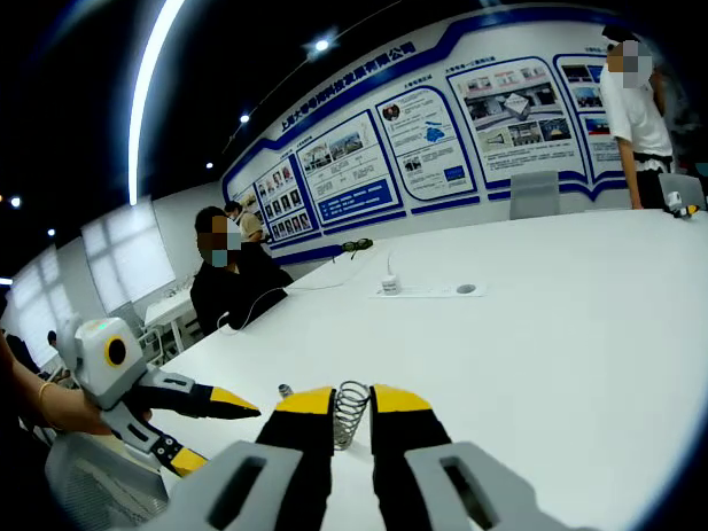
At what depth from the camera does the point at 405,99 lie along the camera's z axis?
5.912 feet

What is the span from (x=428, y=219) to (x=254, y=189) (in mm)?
2890

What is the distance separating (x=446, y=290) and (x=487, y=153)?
1780 mm

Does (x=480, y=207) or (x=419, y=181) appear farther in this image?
(x=419, y=181)

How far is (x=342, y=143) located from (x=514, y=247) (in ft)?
7.569

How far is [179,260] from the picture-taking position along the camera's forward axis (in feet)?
12.306

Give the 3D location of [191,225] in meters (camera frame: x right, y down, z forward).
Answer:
(-3.224, -0.823, 3.950)

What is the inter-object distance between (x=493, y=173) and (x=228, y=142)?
13.620 feet

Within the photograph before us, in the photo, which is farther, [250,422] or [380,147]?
[380,147]

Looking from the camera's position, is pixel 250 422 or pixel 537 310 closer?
pixel 250 422

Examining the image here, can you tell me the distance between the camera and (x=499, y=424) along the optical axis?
0.534 feet

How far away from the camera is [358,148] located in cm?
232.0

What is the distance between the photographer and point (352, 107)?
212.6 cm

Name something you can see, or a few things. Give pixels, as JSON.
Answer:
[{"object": "coil", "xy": [351, 411]}]

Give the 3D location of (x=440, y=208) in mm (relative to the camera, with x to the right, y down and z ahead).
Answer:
(805, -542, 2118)

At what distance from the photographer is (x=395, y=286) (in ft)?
1.744

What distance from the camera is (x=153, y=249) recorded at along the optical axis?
334.3cm

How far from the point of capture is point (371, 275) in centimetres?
73.3
